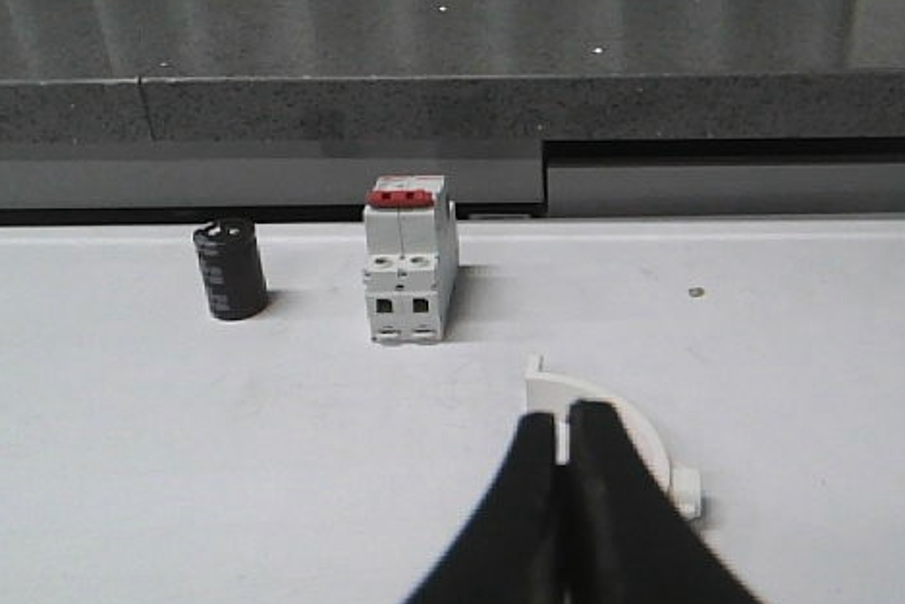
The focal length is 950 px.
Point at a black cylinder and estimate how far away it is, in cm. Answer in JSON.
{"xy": [228, 257], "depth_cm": 48.1}
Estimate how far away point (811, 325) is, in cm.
47.6
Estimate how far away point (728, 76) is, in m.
0.531
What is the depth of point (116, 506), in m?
0.376
